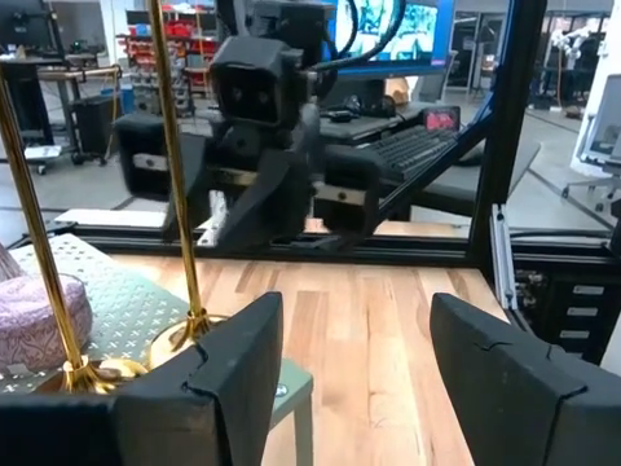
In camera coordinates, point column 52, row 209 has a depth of 301 centimetres.
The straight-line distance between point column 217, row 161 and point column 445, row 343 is 23 centimetres.
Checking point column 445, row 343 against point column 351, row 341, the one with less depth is point column 445, row 343.
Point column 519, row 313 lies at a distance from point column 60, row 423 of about 58 centimetres.
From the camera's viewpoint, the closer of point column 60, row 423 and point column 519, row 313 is point column 60, row 423.
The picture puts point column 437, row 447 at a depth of 36 centimetres.
